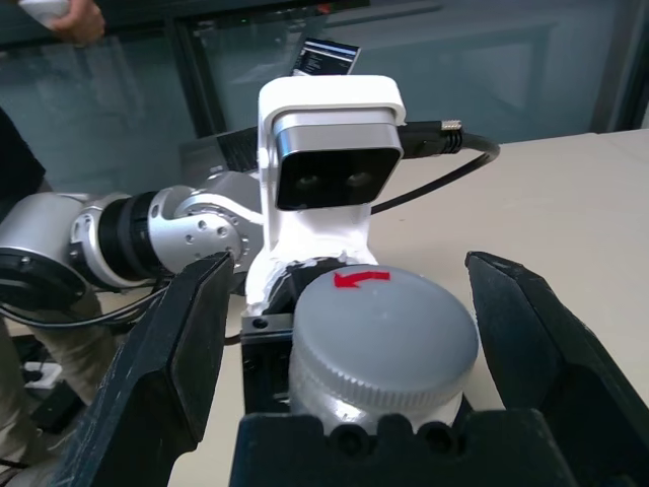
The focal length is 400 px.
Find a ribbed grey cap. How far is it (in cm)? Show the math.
Pixel: (383, 337)
Opposite edges: (294, 320), (475, 355)
Span in pixels = sqrt((475 - 294)^2 + (355 - 320)^2) = 184 px
Physical span ≈ 4.7 cm
Distance from the camera = focal length * physical span / span in pixels = 400 * 4.7 / 184 = 10.2 cm
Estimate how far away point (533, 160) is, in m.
0.63
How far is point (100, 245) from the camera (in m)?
0.23
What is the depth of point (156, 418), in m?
0.08
